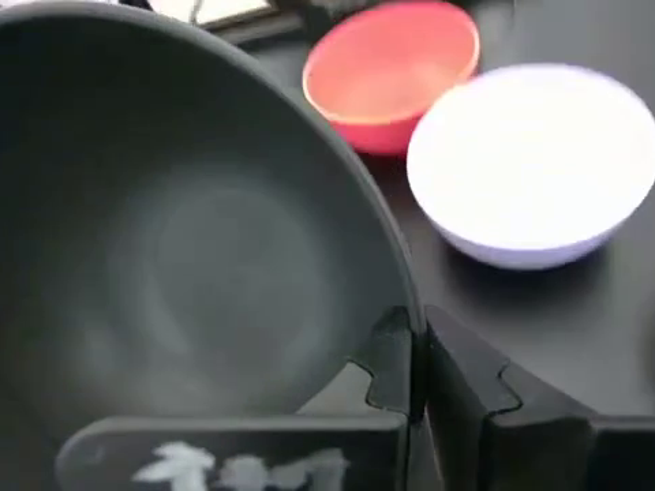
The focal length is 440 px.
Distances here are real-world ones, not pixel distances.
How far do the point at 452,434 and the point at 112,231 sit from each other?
0.430 feet

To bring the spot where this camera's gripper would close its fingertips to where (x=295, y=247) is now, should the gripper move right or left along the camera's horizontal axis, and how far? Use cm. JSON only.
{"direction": "left", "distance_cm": 3.1}

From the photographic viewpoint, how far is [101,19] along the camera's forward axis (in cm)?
10.3

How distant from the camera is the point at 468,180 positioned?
12.23 inches

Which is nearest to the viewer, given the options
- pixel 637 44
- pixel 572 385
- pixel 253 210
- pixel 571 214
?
pixel 253 210

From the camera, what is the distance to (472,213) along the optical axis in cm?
30.1

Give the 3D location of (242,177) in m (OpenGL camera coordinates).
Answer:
(-0.026, 0.021, -0.143)

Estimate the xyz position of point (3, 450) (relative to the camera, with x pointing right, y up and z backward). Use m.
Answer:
(-0.099, -0.063, -0.145)

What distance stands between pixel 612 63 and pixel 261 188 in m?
0.354

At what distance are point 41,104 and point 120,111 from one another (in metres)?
0.019

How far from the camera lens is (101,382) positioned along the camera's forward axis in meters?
0.160

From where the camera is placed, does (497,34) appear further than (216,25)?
No

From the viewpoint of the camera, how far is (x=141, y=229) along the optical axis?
0.157 metres

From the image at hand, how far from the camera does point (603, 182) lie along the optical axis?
267mm

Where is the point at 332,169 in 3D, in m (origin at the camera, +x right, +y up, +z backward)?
(0.002, 0.020, -0.118)

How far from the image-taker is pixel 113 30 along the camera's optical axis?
0.106 m

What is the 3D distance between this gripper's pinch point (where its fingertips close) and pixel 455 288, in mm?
206

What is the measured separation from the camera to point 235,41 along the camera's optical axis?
0.543 metres

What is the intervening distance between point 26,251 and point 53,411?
54 millimetres

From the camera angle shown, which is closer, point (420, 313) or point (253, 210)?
point (420, 313)

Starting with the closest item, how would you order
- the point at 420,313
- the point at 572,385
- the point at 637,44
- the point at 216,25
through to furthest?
1. the point at 420,313
2. the point at 572,385
3. the point at 637,44
4. the point at 216,25

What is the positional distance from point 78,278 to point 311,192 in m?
0.090

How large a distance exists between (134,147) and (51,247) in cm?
4.7

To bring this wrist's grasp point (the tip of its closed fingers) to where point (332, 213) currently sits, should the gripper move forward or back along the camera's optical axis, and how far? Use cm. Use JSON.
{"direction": "forward", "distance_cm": 2.2}

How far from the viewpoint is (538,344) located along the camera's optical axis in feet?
0.864

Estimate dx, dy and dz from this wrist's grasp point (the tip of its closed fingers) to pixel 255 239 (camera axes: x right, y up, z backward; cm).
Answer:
(-4.4, 2.1, -4.2)
